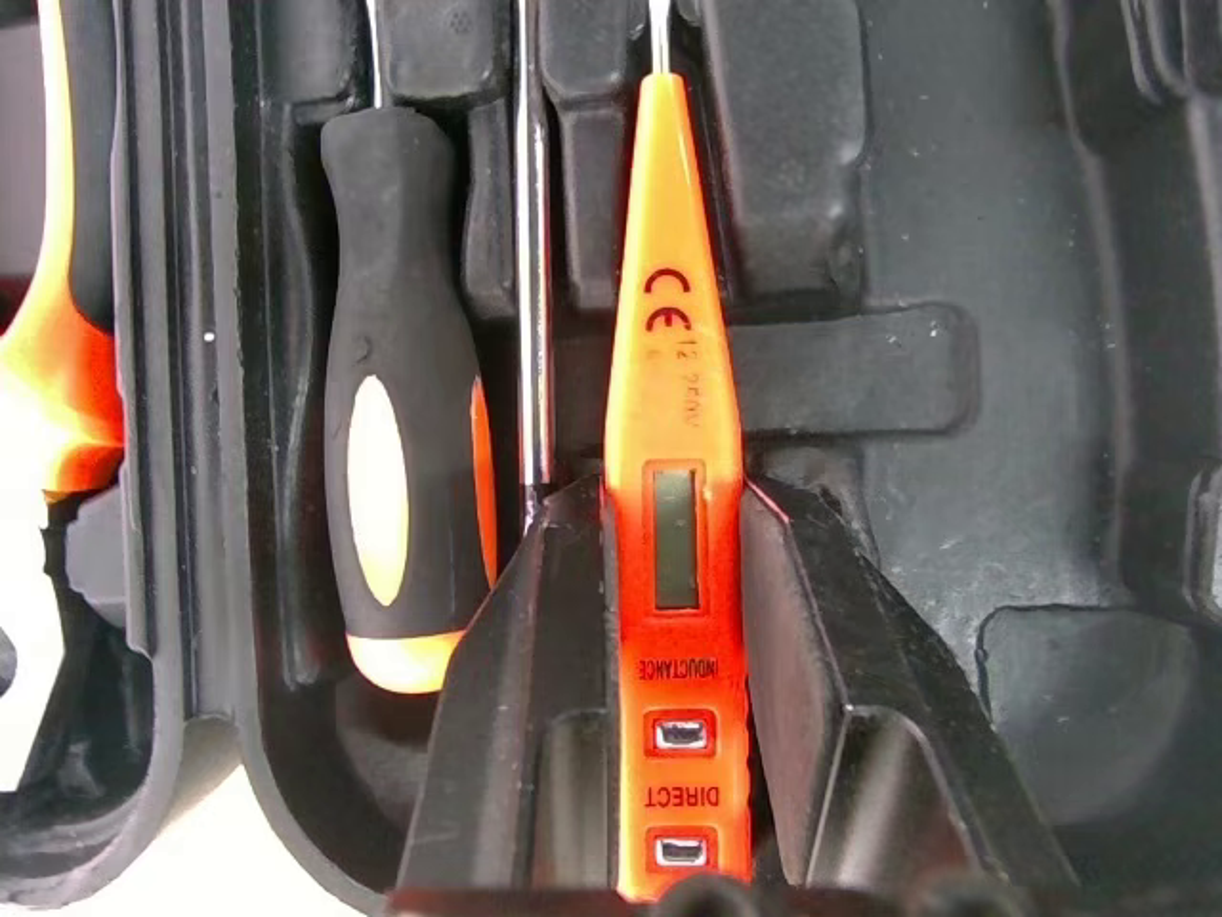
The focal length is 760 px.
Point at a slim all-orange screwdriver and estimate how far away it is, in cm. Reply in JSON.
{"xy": [659, 478], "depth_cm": 9.1}
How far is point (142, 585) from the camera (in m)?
0.109
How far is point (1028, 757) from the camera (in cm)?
10.5
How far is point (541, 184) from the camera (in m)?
0.107
